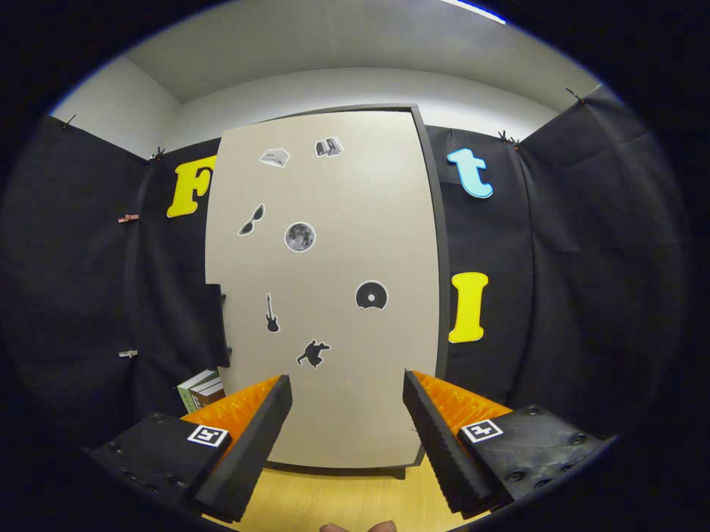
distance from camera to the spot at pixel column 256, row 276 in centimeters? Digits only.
28.6
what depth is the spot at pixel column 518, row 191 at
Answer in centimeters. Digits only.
86.1
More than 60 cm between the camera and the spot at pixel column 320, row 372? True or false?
False.
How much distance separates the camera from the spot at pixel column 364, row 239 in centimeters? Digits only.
27.1
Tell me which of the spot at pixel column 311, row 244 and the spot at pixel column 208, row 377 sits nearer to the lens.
spot at pixel column 311, row 244
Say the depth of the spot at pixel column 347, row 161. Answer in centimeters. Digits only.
27.8
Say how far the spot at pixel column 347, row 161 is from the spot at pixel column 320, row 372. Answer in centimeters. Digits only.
30.2
